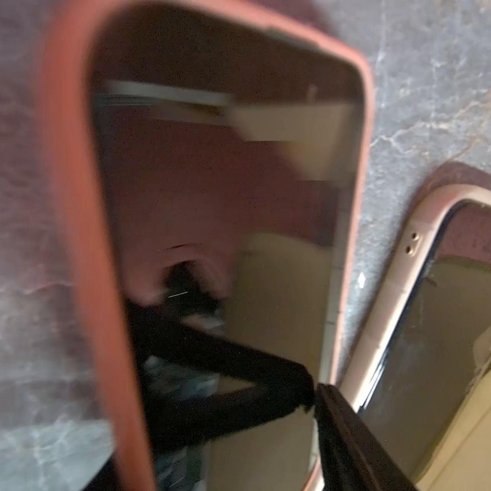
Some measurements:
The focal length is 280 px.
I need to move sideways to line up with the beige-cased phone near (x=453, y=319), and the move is 8.5 centimeters right.
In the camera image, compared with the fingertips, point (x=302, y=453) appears lower.
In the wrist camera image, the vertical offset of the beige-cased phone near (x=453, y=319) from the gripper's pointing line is 1.0 centimeters up.
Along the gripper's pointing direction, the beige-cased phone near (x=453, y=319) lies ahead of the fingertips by 2.6 centimeters.
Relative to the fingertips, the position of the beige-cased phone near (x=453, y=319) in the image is higher.
